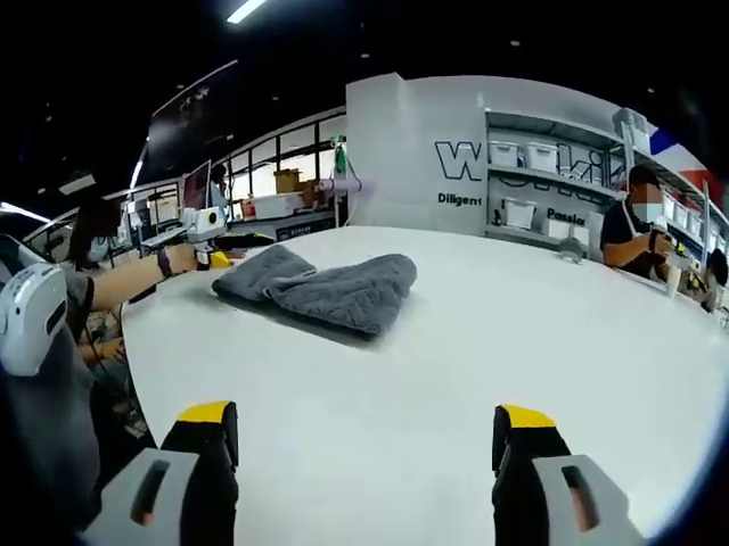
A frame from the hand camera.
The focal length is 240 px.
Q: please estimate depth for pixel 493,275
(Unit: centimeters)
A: 51.1
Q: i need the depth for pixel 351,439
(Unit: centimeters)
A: 16.2
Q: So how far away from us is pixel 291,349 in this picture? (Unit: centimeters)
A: 27.3
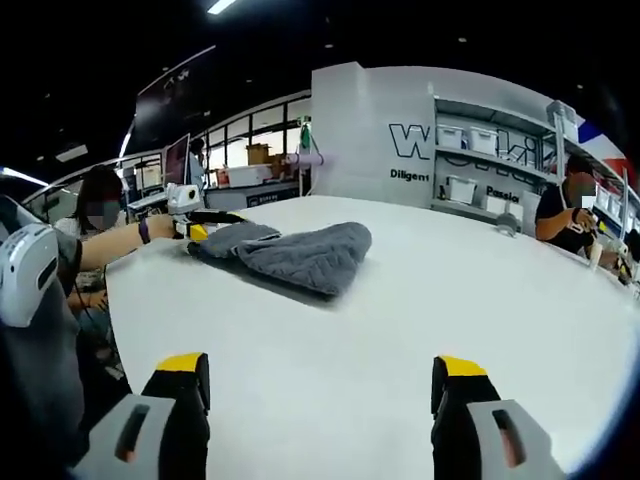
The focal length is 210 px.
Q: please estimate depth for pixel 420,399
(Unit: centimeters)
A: 13.7
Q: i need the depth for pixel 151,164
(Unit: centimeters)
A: 459.9
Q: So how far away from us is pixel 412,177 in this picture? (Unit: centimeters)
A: 239.4
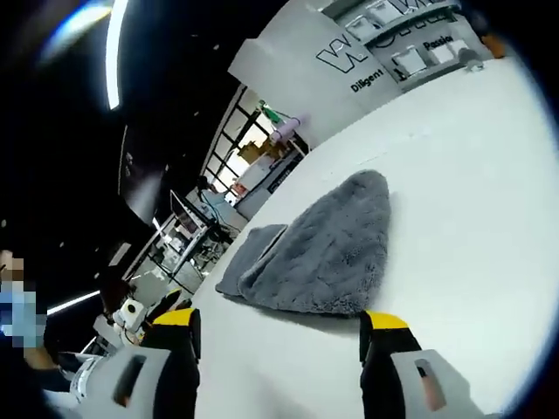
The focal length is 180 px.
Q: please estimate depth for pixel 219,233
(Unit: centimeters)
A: 99.5
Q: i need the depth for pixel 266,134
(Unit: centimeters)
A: 379.5
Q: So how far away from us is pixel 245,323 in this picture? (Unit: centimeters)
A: 24.8
